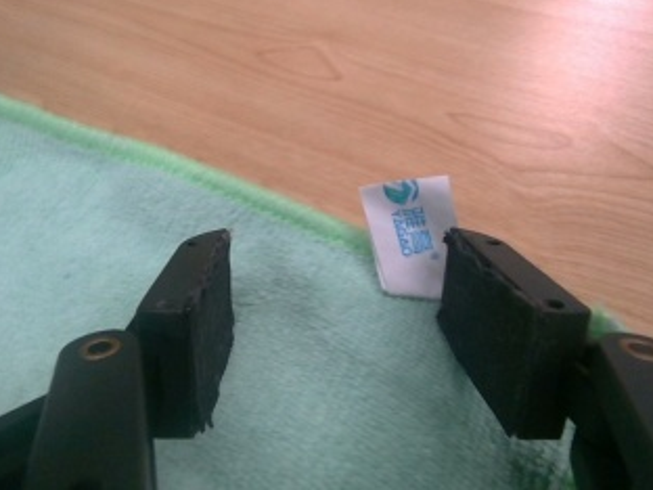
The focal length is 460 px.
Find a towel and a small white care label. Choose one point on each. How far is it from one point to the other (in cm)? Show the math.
Towel: at (26, 212), depth ≈ 11.0 cm
Small white care label: at (409, 204), depth ≈ 10.0 cm
Difference across the image ≈ 9.1 cm
Depth difference = 11.0 − 10.0 = 1.0 cm
Total distance = √(difference across the image² + depth difference²) = √(9.1² + 1.0²) = 9.2 cm
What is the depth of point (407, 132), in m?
0.140
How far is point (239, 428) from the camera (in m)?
0.082
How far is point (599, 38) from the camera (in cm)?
16.0
